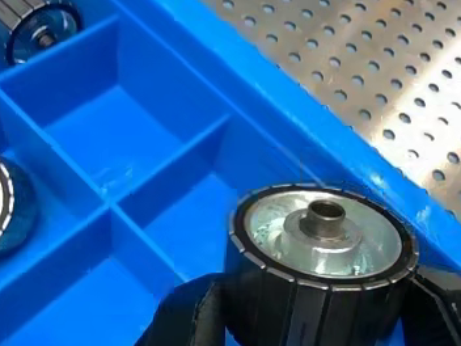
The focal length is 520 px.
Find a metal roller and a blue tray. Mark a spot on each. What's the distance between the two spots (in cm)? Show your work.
Metal roller: at (320, 258), depth ~ 9.3 cm
Blue tray: at (151, 118), depth ~ 21.3 cm
Offset across the image ~ 7.3 cm
Depth offset = 21.3 - 9.3 = 12.0 cm
Total distance = sqrt(offset across the image**2 + depth offset**2) = sqrt(7.3**2 + 12.0**2) = 14.0 cm
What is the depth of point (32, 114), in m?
0.187
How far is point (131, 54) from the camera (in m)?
0.191
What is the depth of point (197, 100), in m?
0.180
